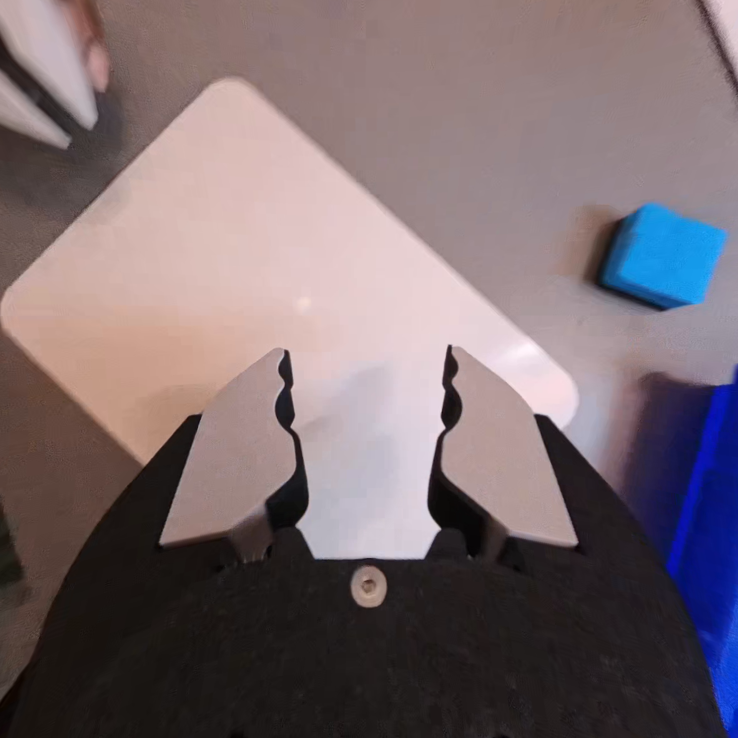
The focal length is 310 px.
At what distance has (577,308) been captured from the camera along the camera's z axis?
199 millimetres

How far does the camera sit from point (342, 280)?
0.202 meters

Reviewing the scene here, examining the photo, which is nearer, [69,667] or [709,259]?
[69,667]

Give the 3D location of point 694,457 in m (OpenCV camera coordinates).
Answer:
(0.204, 0.055, 0.194)

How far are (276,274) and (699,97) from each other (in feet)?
0.989

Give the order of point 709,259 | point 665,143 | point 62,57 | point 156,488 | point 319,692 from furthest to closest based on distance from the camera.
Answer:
point 665,143 → point 709,259 → point 62,57 → point 156,488 → point 319,692

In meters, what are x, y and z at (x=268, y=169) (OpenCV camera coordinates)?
(-0.067, -0.133, 0.207)

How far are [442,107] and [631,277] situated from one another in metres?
0.162

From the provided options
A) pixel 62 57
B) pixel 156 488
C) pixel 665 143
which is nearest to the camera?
pixel 156 488

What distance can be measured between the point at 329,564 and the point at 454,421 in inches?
2.34

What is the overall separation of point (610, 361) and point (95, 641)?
0.251 m

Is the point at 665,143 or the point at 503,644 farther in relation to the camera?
the point at 665,143

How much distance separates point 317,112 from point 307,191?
55 millimetres

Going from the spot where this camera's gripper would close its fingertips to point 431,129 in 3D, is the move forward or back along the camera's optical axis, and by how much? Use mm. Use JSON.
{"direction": "forward", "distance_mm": 62}

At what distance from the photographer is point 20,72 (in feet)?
0.420

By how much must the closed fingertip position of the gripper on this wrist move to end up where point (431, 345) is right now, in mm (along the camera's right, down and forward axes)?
(41, -7, 55)

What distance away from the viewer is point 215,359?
0.661 ft

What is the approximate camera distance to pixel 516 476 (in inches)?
2.83

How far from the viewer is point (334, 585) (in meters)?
0.049

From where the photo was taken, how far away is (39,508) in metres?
0.200

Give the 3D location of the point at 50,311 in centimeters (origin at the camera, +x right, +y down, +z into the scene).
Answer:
(-21.1, -3.8, 20.5)

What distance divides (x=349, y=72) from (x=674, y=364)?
0.938 ft

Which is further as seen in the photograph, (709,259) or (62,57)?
(709,259)

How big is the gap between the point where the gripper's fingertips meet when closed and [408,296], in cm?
7.4

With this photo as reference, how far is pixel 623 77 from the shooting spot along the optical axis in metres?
0.205

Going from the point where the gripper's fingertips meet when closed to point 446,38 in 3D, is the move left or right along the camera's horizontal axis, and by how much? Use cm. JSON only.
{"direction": "right", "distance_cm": 5.3}

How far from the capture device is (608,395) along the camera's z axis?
197mm
